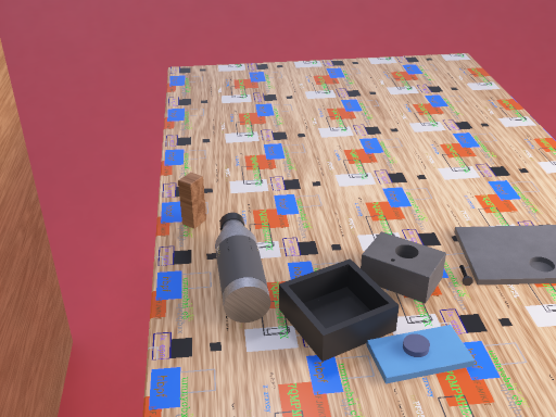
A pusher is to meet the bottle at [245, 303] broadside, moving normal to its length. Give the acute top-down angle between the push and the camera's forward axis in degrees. 81
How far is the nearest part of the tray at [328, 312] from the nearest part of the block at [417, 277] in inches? 0.6
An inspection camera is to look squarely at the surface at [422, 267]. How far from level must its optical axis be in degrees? 90
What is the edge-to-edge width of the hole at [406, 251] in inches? 1.0
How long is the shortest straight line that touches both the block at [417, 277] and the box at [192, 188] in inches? 8.8
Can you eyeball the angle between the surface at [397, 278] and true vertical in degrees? 0
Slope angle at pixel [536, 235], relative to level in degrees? 0
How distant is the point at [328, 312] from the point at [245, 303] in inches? 3.6
